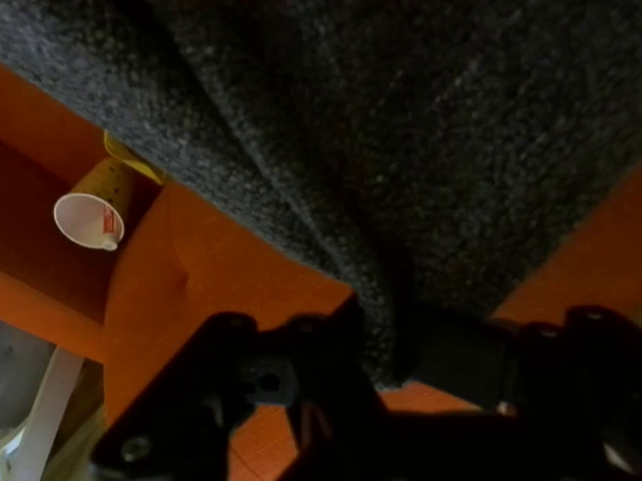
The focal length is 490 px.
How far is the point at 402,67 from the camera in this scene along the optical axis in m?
0.125

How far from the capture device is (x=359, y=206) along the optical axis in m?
0.133

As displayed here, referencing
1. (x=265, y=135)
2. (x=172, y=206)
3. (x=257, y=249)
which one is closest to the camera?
(x=265, y=135)

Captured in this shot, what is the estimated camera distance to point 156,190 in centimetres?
68.3

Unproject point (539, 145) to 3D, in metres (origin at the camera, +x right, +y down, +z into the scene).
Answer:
(0.053, -0.023, 0.124)

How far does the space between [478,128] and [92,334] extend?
623 millimetres

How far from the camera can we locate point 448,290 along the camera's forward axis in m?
0.135

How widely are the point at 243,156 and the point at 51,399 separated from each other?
796 mm

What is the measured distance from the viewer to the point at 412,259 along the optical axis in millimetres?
134

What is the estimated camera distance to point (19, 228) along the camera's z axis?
0.610 m

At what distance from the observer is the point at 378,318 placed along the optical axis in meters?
0.130

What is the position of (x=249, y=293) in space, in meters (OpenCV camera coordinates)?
(-0.060, 0.044, 0.404)

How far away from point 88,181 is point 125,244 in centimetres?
9.5

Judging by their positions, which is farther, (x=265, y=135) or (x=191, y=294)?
(x=191, y=294)

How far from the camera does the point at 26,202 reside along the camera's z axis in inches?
25.21

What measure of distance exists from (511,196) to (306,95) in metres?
0.058

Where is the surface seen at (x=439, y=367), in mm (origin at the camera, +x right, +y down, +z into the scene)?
(25, 27, 107)

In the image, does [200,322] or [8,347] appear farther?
[8,347]

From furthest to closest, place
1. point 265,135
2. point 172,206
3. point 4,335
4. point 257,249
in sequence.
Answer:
point 4,335, point 172,206, point 257,249, point 265,135

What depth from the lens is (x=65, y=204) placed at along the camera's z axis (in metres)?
0.597

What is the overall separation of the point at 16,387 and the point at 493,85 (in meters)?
1.115

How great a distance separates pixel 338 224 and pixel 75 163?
0.676 m

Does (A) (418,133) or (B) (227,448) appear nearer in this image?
(B) (227,448)
